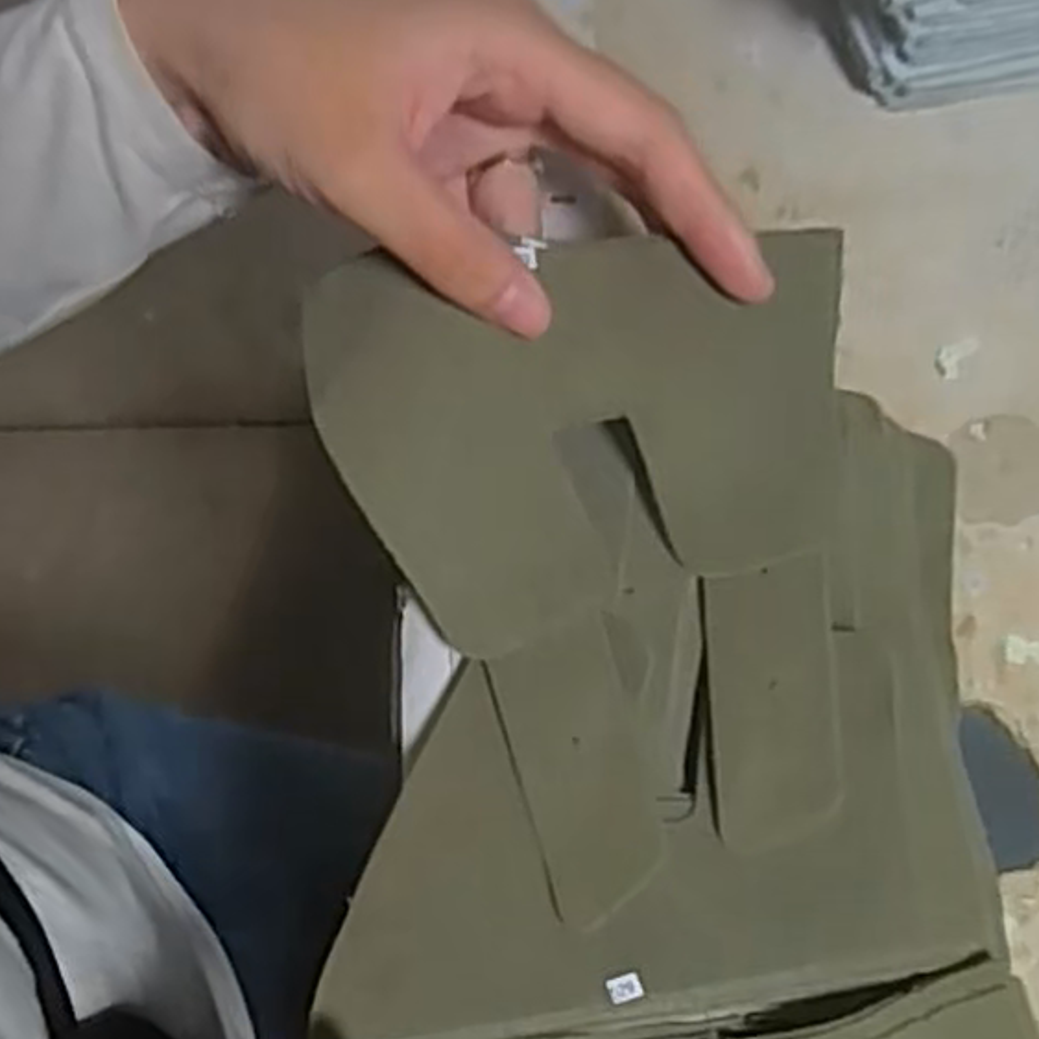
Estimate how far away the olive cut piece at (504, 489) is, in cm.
29.7
